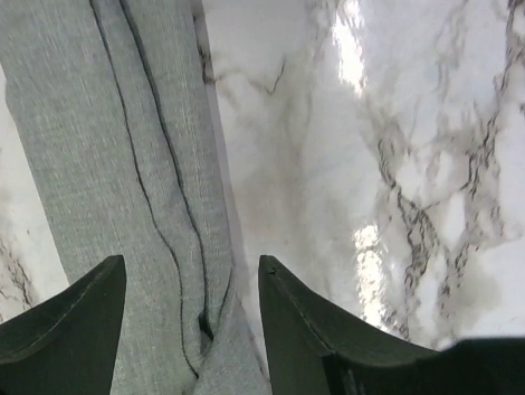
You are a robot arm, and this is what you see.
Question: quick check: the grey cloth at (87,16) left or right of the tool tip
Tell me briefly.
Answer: The grey cloth? left.

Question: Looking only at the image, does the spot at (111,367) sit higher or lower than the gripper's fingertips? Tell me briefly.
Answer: In the image, the spot at (111,367) appears lower than the gripper's fingertips.

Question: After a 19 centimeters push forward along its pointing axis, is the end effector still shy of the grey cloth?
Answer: No

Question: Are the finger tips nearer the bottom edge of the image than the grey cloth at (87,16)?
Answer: Yes.

